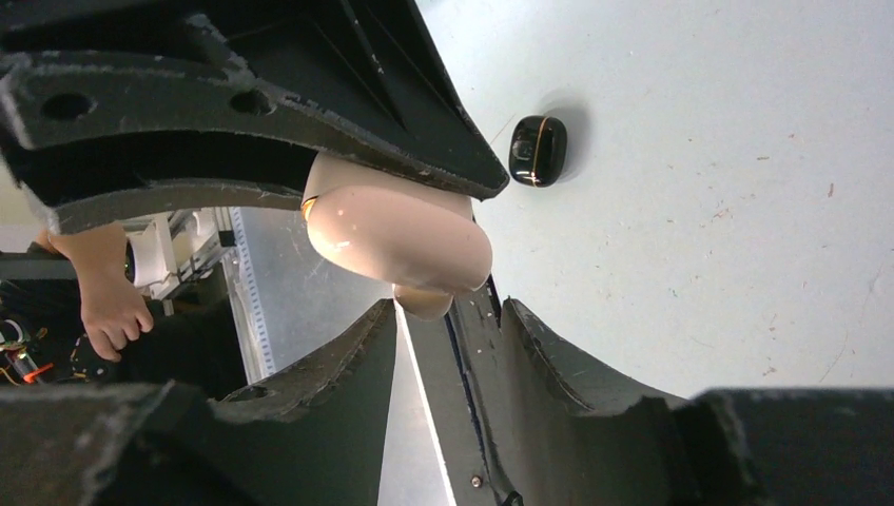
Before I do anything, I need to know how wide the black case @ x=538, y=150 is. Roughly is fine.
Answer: 4 cm
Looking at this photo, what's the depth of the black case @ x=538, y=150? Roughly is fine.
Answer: 34 cm
